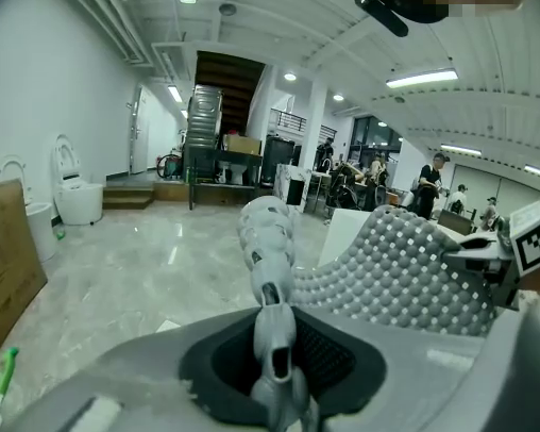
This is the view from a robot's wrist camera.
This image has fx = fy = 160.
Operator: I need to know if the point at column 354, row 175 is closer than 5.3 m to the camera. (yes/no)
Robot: yes
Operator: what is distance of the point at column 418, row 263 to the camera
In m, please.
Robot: 0.216 m
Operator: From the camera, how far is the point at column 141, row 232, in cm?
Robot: 123.1 cm
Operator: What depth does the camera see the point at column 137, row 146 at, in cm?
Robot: 286.4 cm
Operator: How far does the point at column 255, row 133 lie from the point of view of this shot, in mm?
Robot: 2873 mm
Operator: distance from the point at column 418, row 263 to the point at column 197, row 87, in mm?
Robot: 3109 mm
